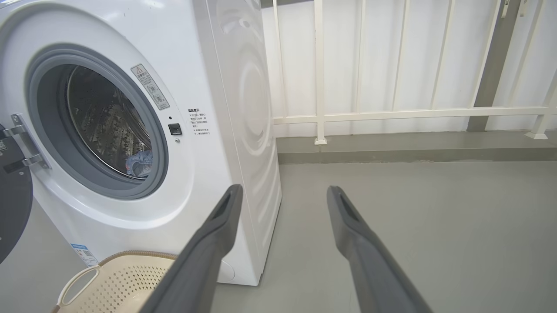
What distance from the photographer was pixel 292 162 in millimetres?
1179

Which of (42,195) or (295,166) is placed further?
(295,166)

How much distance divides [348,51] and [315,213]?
79.9 centimetres

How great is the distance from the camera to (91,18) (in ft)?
1.026

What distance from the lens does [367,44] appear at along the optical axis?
1.016m

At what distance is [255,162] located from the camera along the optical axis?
541 mm

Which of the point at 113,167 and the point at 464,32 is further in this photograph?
the point at 464,32

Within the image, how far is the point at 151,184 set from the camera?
460mm

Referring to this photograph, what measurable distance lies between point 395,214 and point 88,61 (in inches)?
36.72

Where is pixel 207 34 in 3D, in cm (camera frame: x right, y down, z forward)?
(-10.8, -18.6, 32.1)

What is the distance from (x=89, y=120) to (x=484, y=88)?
5.300 feet

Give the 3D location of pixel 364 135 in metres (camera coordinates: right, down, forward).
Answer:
(0.523, -0.123, 1.285)

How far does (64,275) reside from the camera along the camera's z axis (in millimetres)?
654

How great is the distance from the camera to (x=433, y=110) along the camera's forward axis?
3.492ft

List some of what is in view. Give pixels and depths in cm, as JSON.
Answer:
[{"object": "white railing", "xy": [392, 115], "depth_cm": 110.1}]

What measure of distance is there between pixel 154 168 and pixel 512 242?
0.983m

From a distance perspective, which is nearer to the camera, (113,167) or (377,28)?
(113,167)

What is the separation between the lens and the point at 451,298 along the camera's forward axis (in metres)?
0.479
